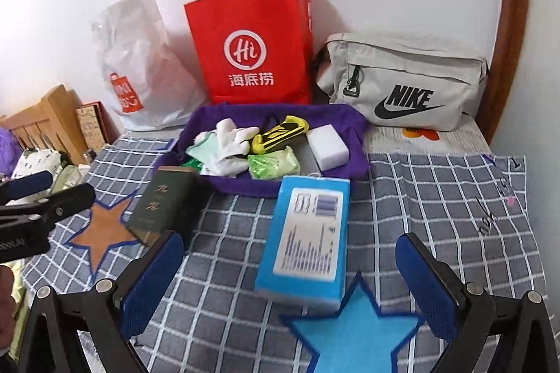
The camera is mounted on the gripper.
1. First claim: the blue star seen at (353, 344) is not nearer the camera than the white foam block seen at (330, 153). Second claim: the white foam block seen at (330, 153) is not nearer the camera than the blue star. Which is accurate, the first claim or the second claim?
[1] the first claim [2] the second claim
2
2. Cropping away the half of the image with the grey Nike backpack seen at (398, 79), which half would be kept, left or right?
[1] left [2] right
1
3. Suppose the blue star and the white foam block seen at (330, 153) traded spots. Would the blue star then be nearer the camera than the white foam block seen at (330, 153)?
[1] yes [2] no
2
